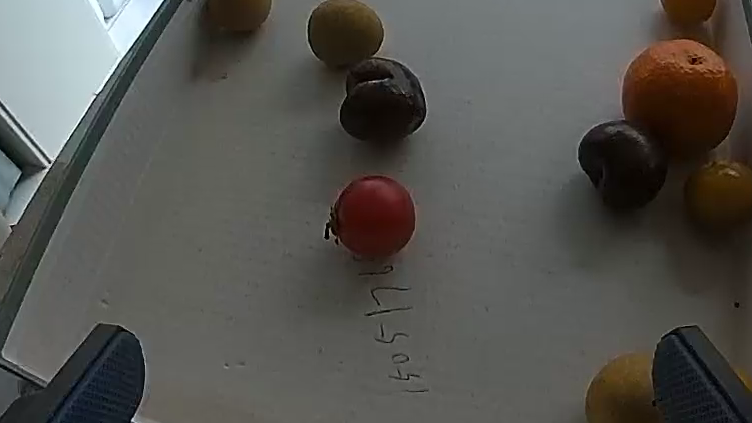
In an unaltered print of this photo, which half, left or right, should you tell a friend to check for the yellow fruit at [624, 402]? right
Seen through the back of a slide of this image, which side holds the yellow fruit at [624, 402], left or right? left
